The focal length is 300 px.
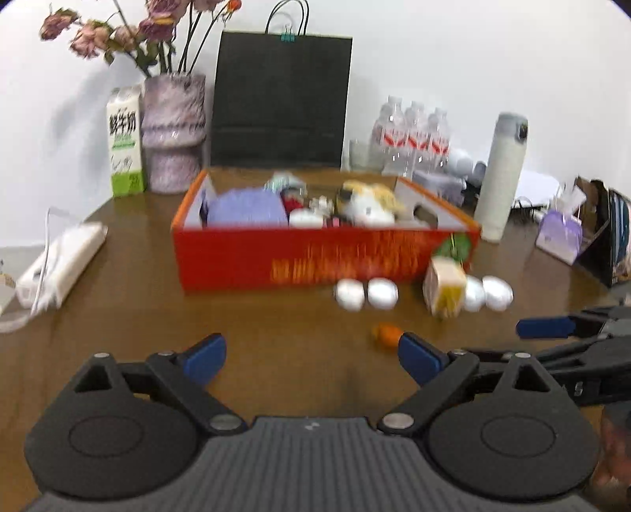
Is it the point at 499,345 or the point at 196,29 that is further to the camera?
the point at 196,29

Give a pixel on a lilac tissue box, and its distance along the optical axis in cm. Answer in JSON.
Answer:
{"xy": [559, 236], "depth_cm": 41.9}

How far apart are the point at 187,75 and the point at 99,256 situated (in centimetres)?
34.8

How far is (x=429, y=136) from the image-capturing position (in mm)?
617

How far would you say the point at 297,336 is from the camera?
23.1cm

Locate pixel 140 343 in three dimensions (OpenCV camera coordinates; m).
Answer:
(-0.139, 0.064, 0.202)

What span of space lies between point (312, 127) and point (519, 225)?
52.3 cm

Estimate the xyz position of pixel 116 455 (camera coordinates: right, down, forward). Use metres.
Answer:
(-0.039, 0.038, 0.039)

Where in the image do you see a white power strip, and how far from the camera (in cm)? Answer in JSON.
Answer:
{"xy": [63, 264], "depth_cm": 23.2}

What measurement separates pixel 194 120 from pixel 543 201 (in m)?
0.909

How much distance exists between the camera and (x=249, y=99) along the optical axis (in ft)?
1.530

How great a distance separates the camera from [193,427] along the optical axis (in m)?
0.056

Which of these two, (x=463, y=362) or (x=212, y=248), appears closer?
(x=463, y=362)

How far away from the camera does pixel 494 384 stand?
7.3cm

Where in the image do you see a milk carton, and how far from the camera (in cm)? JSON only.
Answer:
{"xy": [125, 143], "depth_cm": 45.9}

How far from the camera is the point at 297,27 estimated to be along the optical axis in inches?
18.94

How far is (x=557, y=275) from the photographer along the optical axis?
0.369 meters

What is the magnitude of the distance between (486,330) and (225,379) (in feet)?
0.788

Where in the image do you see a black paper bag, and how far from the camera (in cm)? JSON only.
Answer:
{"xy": [280, 102], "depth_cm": 48.0}

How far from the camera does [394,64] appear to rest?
1.806 feet

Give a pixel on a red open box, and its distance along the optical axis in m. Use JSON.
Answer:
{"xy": [252, 256], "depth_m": 0.252}

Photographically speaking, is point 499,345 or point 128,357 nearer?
point 128,357
